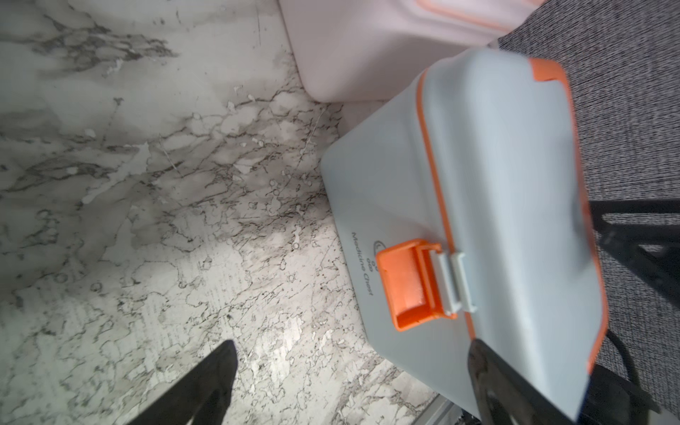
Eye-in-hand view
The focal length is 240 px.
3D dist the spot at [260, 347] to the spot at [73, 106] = 18.9 centimeters.
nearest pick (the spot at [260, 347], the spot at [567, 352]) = The spot at [567, 352].
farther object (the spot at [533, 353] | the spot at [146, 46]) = The spot at [146, 46].
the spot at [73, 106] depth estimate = 13.9 centimeters.
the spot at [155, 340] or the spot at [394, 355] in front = The spot at [155, 340].
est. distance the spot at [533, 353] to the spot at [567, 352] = 4.1 centimeters.
